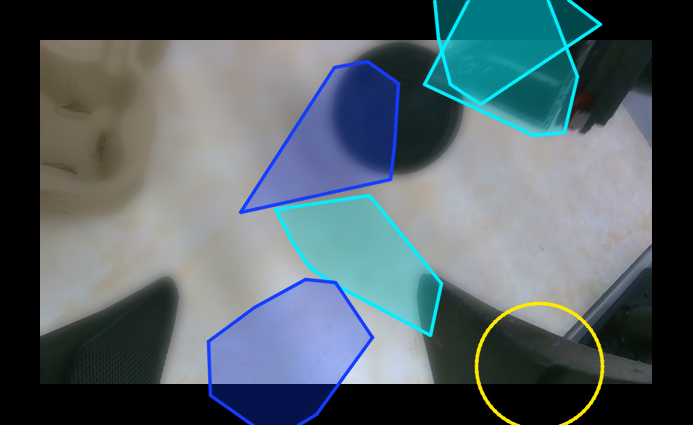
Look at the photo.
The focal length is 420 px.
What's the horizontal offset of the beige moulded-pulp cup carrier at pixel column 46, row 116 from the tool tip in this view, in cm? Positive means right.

-16.6

